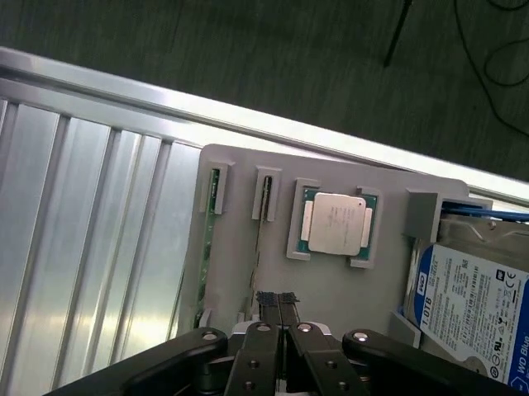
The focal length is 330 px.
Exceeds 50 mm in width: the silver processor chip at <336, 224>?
No.
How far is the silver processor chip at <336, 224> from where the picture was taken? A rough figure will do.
Approx. 234 mm.
